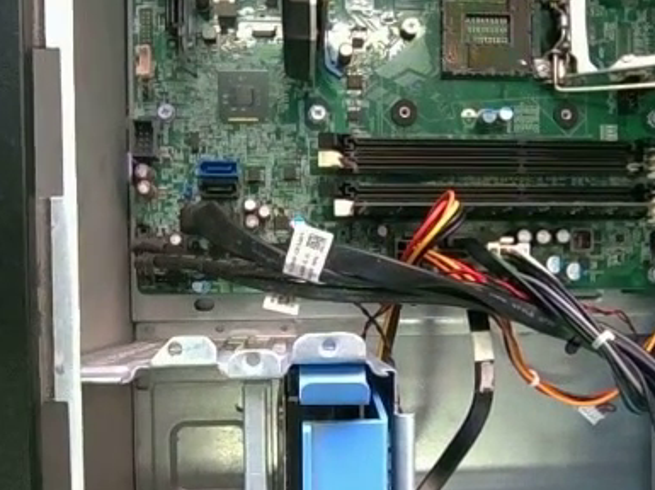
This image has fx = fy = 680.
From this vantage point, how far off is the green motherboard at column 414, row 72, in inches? I'd estimate 12.2 inches.
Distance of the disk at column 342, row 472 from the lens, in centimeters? It's 15.7 centimeters away.
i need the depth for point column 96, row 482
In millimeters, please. The camera is 234 millimeters from point column 96, row 482.
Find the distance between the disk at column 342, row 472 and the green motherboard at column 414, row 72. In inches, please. Looks like 8.1 inches.
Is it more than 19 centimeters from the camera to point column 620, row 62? Yes.
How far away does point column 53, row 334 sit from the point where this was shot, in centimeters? Roughly 14.7 centimeters from the viewpoint.
